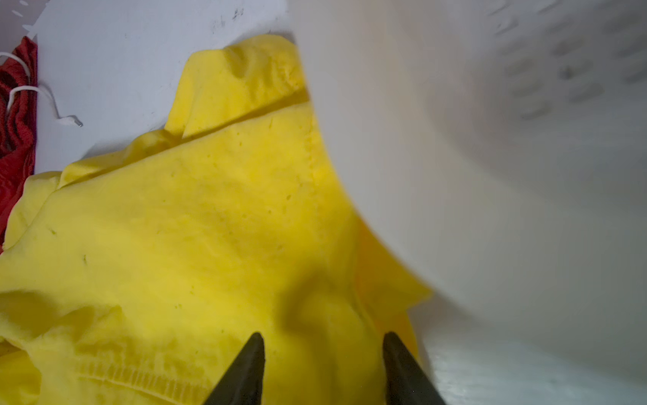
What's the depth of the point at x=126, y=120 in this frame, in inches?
10.5 inches or so.

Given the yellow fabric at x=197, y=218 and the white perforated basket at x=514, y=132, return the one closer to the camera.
That's the white perforated basket.

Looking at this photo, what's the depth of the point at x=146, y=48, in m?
Its depth is about 0.256 meters.

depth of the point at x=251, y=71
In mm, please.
Depth: 154 millimeters.

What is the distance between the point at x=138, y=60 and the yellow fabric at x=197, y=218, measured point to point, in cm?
approx 23.0 centimeters

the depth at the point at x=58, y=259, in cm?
Its depth is about 19.2 centimeters.

